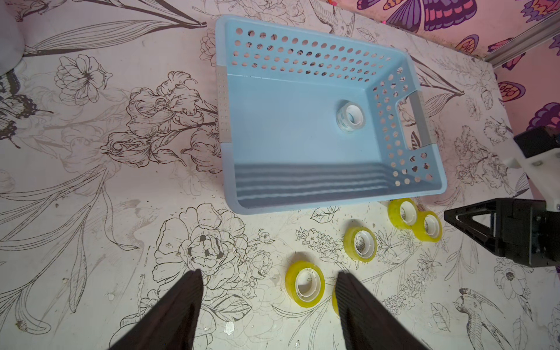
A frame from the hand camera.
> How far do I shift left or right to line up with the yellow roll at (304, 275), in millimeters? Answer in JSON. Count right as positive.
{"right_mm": 45}
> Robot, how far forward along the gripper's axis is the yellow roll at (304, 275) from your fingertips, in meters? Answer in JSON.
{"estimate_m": 0.115}
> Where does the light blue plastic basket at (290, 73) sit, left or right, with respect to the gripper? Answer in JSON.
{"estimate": "right"}
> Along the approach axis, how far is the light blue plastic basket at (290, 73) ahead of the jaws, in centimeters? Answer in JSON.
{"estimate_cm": 27.8}
